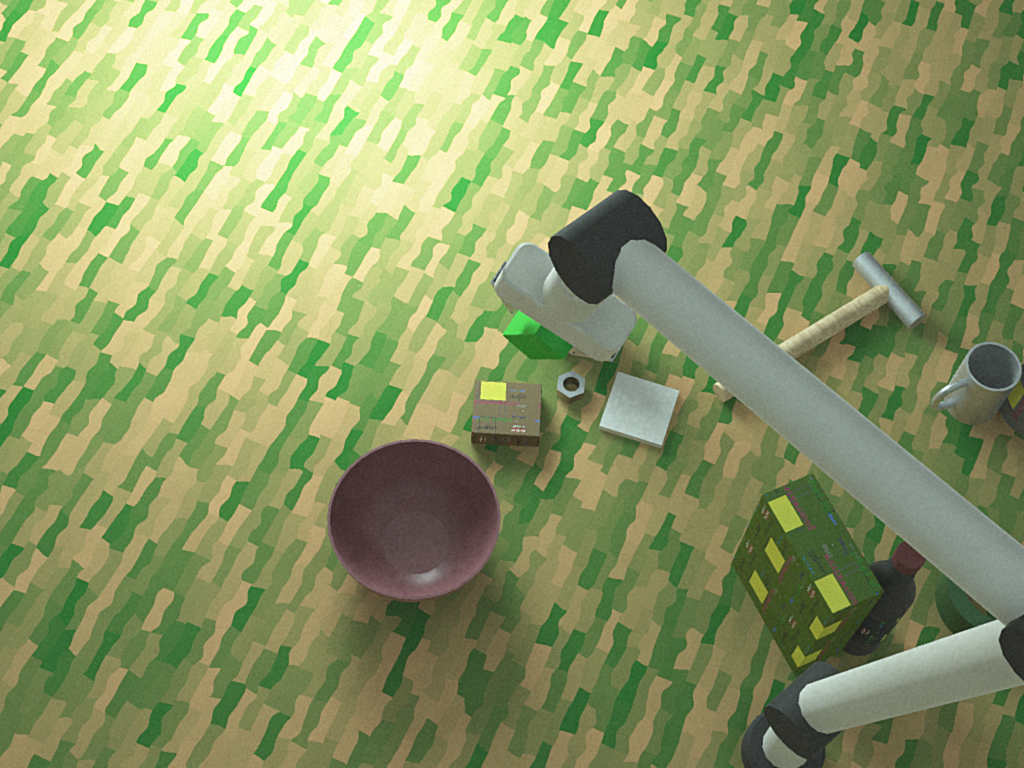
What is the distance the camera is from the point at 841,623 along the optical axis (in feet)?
5.185

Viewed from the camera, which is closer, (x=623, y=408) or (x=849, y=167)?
(x=623, y=408)

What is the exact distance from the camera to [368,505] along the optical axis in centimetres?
175.3

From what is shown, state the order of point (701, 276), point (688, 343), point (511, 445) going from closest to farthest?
point (688, 343) → point (511, 445) → point (701, 276)

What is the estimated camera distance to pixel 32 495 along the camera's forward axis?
176.5cm

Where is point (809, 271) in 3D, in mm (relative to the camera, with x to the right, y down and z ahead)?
(378, -143, 1949)

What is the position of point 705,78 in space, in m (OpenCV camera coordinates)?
(0.263, -0.416, 2.088)

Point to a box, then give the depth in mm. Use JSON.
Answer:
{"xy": [805, 573], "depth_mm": 1554}

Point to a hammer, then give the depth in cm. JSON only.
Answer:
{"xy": [851, 312], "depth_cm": 189.3}

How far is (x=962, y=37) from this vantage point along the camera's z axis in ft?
7.020

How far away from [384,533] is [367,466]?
0.271 ft

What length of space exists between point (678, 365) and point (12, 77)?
96.6 cm

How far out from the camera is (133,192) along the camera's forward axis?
1966 millimetres

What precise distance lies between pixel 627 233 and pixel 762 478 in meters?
0.675

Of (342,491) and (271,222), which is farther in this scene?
(271,222)

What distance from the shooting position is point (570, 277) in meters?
1.240

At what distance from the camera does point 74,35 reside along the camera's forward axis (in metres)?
2.081

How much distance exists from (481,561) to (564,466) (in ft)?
0.580

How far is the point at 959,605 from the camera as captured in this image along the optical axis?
5.559 ft
